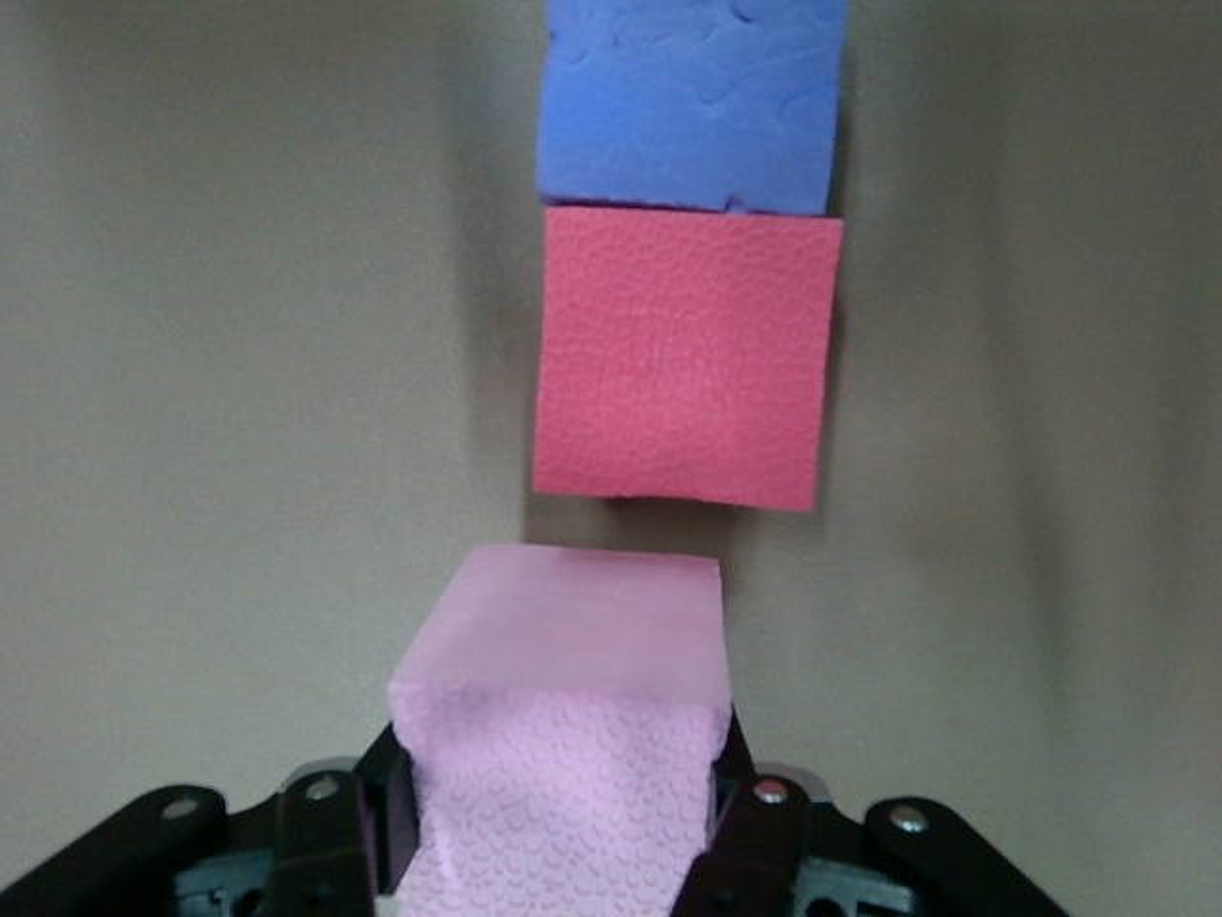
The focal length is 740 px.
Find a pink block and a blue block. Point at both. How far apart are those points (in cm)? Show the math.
Pink block: pixel (684, 319), depth ≈ 15.5 cm
Blue block: pixel (680, 104), depth ≈ 14.6 cm
Gap in the image plane ≈ 4.1 cm
Depth gap = 15.5 − 14.6 = 0.9 cm
Distance = √(gap in the image plane² + depth gap²) = √(4.1² + 0.9²) = 4.2 cm
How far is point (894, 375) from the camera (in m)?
0.210
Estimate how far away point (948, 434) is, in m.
0.213
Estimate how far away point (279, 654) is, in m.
0.226
